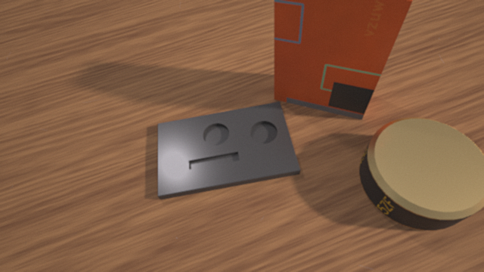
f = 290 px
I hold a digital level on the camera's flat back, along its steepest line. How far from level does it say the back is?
33 deg
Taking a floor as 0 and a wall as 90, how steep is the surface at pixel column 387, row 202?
90 deg
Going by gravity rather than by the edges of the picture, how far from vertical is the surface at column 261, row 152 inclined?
90 deg
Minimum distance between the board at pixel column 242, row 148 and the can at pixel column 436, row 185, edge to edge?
4.9 cm
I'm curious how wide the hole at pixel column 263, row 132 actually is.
2.6 cm
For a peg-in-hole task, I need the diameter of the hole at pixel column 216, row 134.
2.5 cm
